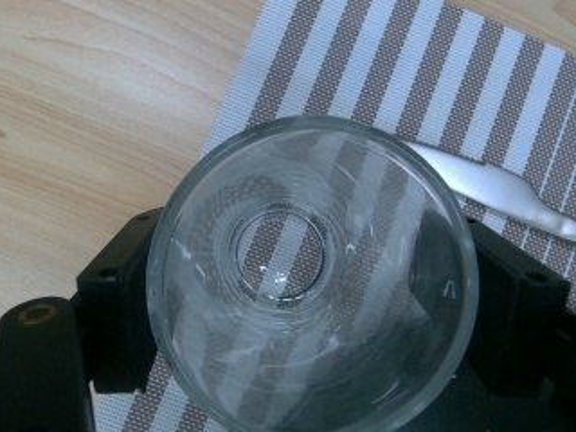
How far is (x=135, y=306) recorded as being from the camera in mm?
74

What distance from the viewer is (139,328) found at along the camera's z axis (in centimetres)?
7.5

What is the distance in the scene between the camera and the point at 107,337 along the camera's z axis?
2.76 inches

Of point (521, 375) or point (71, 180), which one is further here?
point (71, 180)

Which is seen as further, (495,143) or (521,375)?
(495,143)

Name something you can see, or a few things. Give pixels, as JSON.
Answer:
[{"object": "clear glass", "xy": [312, 270]}]

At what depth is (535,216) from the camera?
0.650 feet

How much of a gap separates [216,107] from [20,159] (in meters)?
0.094

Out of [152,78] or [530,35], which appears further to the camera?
[530,35]

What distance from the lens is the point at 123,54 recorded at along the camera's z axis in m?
0.180

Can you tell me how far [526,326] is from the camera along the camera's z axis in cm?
7.4

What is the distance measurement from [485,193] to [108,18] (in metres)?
0.199

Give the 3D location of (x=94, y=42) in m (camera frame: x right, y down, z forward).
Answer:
(-0.092, -0.083, 0.179)

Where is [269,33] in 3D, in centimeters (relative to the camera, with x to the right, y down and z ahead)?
(-1.0, -8.9, 19.0)

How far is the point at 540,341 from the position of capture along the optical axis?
7.5 centimetres

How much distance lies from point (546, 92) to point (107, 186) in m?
0.222

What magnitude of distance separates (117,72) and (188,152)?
0.050 metres

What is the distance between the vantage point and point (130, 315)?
7.2 cm
